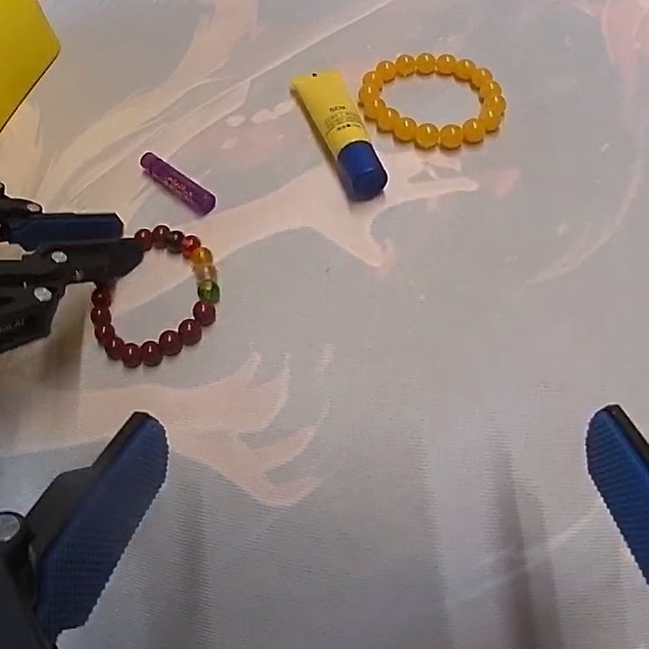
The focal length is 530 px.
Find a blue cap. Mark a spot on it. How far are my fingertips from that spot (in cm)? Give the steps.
Where the fingertips would meet: at (385, 409), depth ≈ 12.9 cm
Blue cap: at (357, 161), depth ≈ 23.5 cm
Ahead = object depth − fingertip depth = 23.5 − 12.9 = 10.6 cm
Right of the fingertips ≈ -1.1 cm
Down from the fingertips ≈ -8.3 cm
Total distance = √(ahead² + right² + down²) = √(10.6² + (-1.1)² + (-8.3)²) = 13.5 cm
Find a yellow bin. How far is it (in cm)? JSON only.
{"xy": [0, 41], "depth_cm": 29.5}
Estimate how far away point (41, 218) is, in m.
0.21
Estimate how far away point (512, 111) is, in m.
0.27
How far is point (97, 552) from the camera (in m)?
0.07
